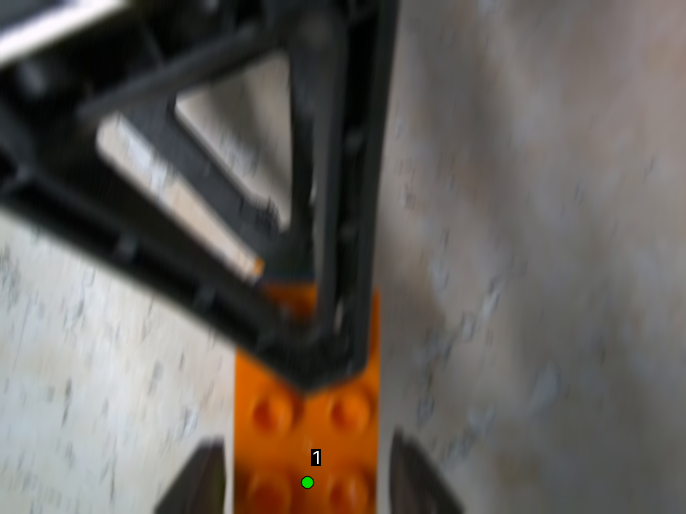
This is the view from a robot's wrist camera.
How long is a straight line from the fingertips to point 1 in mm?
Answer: 4 millimeters
